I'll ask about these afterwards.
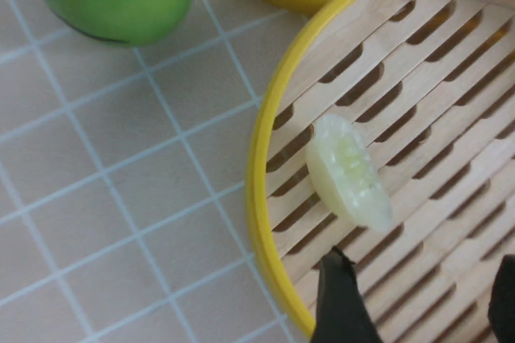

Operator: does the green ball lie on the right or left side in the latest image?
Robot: left
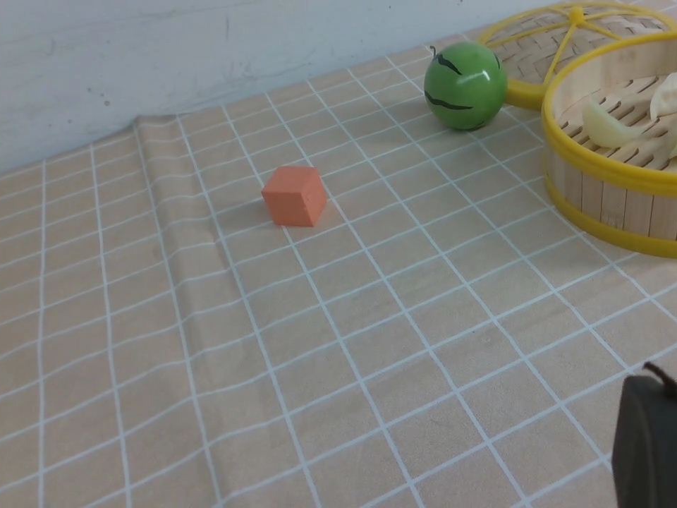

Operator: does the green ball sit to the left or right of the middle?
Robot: right
